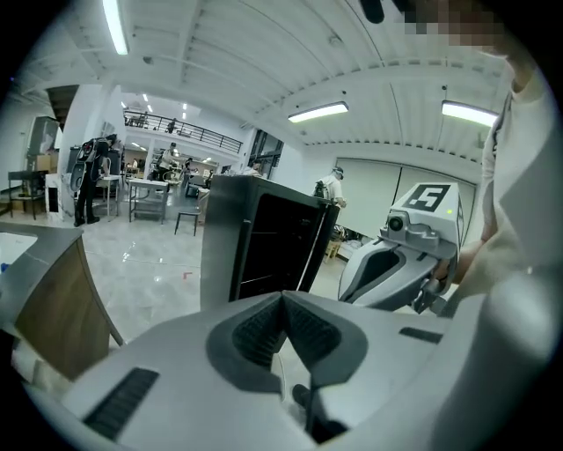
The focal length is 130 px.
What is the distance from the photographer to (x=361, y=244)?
2991 mm

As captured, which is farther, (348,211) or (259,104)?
(348,211)

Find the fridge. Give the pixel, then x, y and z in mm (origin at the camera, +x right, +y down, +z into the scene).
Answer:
(263, 237), at (-71, 47, 524)

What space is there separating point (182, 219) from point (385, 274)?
3.489 metres

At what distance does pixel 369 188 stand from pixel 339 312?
3.662 meters

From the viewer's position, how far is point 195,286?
1.109 metres

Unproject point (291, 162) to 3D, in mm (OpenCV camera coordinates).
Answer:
(361, -2213, 4388)

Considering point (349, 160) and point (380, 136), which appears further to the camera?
point (349, 160)

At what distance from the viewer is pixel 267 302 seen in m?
0.089

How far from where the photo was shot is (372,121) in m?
1.863

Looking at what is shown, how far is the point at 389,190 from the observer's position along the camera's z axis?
8.384 ft

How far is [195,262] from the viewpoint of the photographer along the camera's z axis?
1477mm

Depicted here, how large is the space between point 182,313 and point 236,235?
3.434ft

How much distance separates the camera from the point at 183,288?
1.027 metres

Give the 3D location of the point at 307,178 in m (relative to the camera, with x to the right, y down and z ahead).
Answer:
(0.813, -1.473, 3.962)

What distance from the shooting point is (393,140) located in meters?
2.103

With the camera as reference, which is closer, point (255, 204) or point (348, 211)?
point (255, 204)

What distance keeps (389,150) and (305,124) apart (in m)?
2.101
